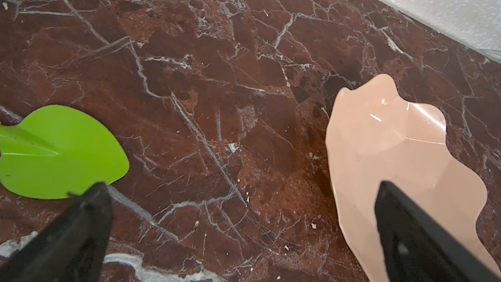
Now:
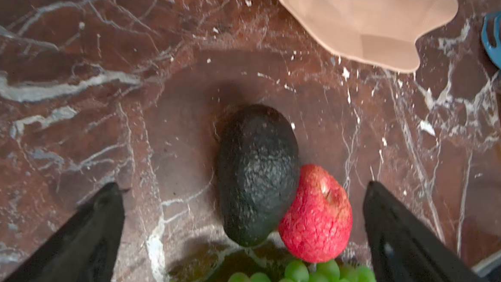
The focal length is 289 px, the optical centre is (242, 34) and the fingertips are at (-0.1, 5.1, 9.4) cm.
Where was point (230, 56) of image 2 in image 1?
[295, 276]
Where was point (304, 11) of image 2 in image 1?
[360, 247]
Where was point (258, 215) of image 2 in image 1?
out of view
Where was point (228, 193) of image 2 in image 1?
out of view
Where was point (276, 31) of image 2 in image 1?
[334, 259]
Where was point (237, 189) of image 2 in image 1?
out of view
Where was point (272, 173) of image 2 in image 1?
out of view
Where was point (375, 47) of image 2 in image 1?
out of view
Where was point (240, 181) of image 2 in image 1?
out of view
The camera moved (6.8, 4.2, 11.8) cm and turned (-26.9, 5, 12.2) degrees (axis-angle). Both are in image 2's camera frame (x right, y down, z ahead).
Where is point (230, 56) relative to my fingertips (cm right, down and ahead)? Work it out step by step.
Same point in image 1: (295, 276)
Lens distortion: small
Without the rotation = (295, 276) rotated by (26.9, -5, -12.2) degrees = (287, 90)
Shift in x = 287 − 230 = 57 px
Pixels from centre = 287 − 242 = 45 px
Depth = (focal length × move right − pixels from centre × move ahead) ÷ shift = (289 × 6.8 − 45 × 11.8) ÷ 57 = (1965.2 − 531) ÷ 57 = 1434.2 ÷ 57 = 25.2 cm
Right of the camera = (x − centre x) × depth ÷ focal length = (230 − 242) × 25.2 ÷ 289 = -1.0 cm
Down from the camera = (y − centre y) × depth ÷ focal length = (56 − 34) × 25.2 ÷ 289 = 1.9 cm
From the fingertips = (right, down, depth) − fingertips = (-1.0, 1.9, 25.2) − (-0.1, 5.1, 9.4) = (-0.9, -3.2, 15.8) cm
Would closing now pinch that exact spot? no
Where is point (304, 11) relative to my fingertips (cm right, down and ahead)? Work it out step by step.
Same point in image 1: (360, 247)
Lens distortion: small, but non-square pixels can throw off triangulation
Depth ≈ 26.2 cm
Right of the camera ≈ 5.6 cm
Down from the camera ≈ -1.9 cm
From the fingertips = (right, down, depth) − fingertips = (5.6, -1.9, 26.2) − (-0.1, 5.1, 9.4) = (5.7, -7.0, 16.8) cm
Would closing now pinch that exact spot? no
